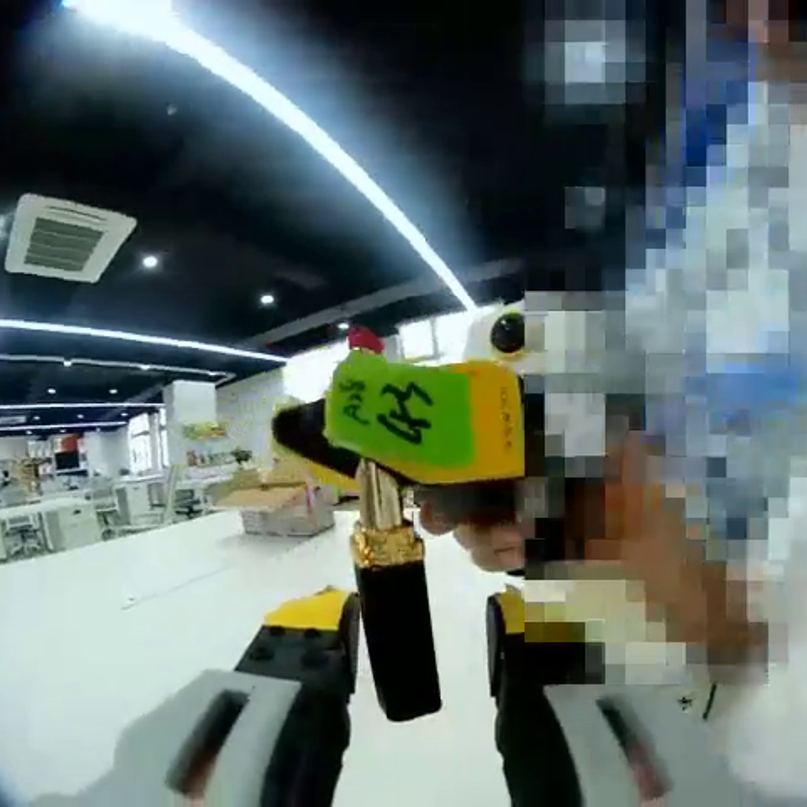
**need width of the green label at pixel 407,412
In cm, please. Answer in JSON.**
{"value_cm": 2.1}

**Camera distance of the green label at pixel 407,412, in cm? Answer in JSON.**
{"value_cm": 7.5}

